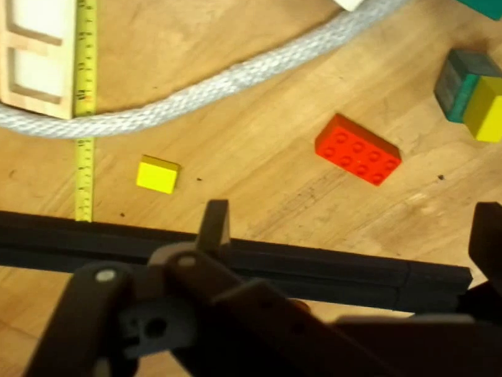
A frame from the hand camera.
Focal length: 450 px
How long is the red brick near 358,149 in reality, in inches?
2.6
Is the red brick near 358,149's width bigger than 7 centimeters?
No.
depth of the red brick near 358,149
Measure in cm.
35.6
